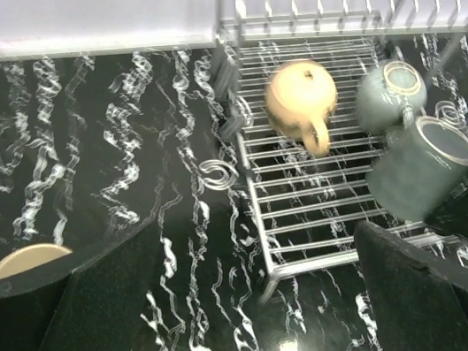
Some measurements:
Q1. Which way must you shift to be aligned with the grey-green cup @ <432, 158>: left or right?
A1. Right.

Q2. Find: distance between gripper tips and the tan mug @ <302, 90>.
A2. 0.338 metres.

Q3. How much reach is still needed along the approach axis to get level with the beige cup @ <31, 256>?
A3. 0.076 metres.

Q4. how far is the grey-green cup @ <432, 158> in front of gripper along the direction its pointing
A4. 0.155 metres.

